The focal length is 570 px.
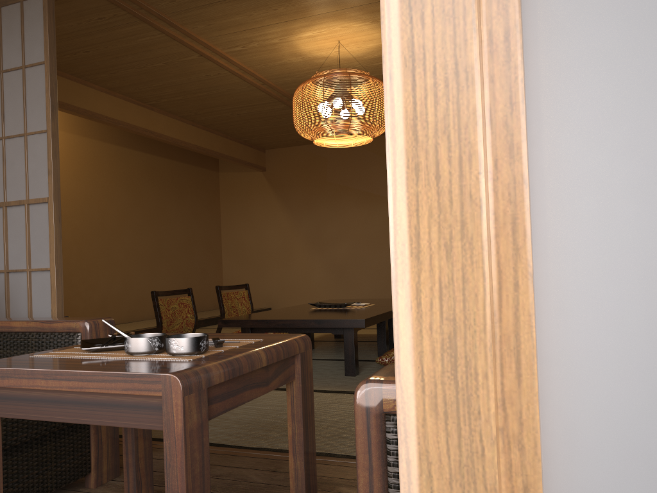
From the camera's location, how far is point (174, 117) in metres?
6.58

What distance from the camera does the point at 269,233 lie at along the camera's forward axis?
8.67m

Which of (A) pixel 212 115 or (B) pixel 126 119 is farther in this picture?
(A) pixel 212 115

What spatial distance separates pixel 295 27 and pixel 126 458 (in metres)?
3.63

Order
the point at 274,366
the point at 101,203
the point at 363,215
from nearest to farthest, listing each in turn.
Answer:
1. the point at 274,366
2. the point at 101,203
3. the point at 363,215

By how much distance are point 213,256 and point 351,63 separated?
14.6 feet

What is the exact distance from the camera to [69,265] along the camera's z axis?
611 centimetres

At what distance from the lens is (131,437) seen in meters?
1.54

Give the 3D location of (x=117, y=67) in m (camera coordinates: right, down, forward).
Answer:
(-1.86, -1.68, 5.01)

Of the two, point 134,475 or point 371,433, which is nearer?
point 371,433

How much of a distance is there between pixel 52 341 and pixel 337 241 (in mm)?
6521

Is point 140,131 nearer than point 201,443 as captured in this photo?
No

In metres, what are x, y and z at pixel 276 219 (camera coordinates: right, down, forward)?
(-0.78, -0.58, 8.62)

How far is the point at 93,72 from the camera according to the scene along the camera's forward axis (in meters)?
5.12

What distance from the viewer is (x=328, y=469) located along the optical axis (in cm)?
187

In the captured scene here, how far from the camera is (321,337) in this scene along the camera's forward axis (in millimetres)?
5467

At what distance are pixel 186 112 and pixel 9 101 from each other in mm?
2850

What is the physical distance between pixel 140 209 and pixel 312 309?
12.5 ft

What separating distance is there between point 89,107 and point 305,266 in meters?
3.94

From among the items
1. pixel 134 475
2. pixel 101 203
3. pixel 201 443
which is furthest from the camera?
pixel 101 203

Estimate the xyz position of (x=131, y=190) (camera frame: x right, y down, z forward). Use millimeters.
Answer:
(-2451, -839, 7067)

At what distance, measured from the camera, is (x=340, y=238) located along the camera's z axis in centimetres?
824

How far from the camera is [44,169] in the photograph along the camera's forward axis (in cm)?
344
